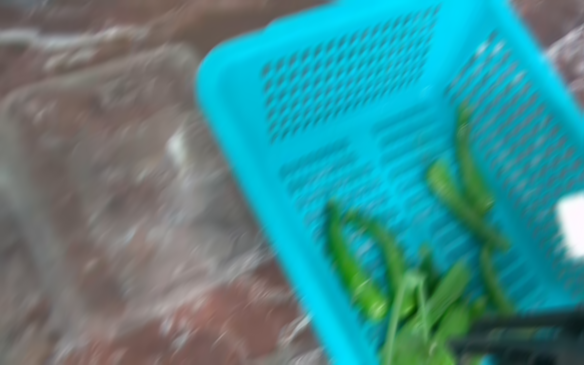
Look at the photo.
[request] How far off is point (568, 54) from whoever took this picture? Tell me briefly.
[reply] About 18.1 inches from the camera.
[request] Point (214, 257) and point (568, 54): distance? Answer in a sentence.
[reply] That's roughly 18.7 inches.
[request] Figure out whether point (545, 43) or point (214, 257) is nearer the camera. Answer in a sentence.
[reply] Point (214, 257) is closer.
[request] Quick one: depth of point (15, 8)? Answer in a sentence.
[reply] It's roughly 16.2 inches from the lens.
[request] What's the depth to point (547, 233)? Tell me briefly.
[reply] 13.2 inches.
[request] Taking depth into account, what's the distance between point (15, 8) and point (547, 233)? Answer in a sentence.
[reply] My estimate is 20.0 inches.
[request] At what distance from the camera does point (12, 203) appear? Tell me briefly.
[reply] Estimated at 13.7 inches.
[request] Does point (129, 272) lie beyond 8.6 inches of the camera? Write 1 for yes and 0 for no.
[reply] 1
